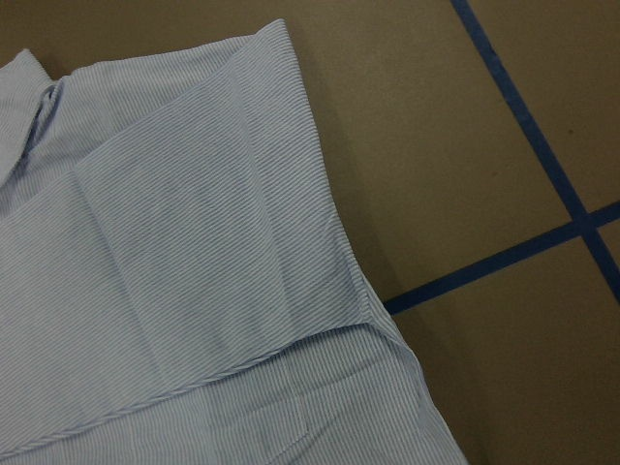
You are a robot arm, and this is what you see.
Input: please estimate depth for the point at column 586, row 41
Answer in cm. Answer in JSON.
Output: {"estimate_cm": 29.9}
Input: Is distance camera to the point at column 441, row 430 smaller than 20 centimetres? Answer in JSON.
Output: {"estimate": false}
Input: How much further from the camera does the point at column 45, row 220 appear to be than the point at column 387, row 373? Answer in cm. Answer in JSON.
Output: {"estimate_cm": 5.4}
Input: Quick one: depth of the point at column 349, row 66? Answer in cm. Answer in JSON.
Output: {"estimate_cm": 32.2}
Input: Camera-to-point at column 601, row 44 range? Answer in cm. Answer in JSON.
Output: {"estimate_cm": 29.8}
